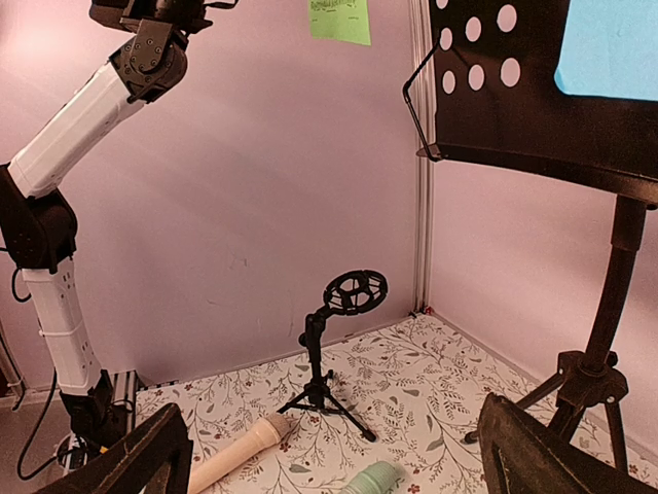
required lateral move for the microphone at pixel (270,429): left
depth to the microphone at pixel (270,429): 47.2 cm
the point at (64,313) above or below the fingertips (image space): above
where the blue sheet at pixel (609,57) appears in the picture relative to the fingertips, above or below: above
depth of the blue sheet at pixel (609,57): 12.8 cm
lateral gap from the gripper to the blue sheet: 15.0 cm to the right
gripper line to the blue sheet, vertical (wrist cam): 12.4 cm up
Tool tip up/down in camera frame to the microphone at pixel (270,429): down
